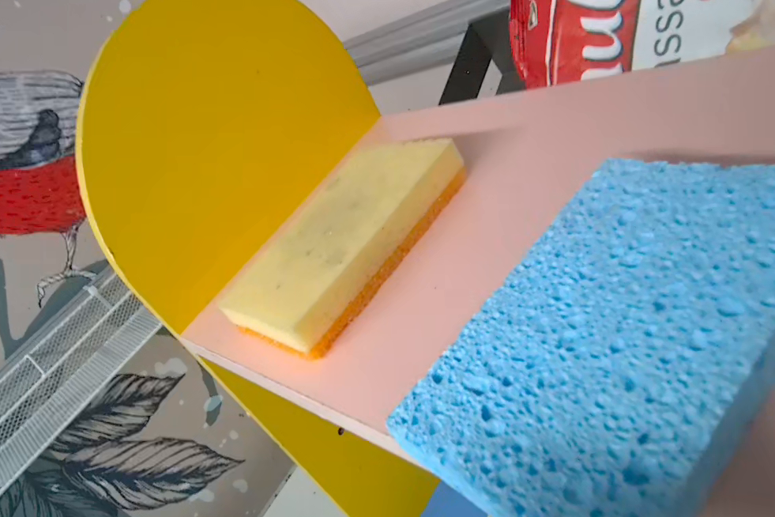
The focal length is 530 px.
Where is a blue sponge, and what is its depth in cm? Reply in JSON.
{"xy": [582, 412], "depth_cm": 13.0}
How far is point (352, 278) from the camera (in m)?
0.22
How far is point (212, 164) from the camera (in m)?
0.30
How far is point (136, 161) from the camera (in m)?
0.28
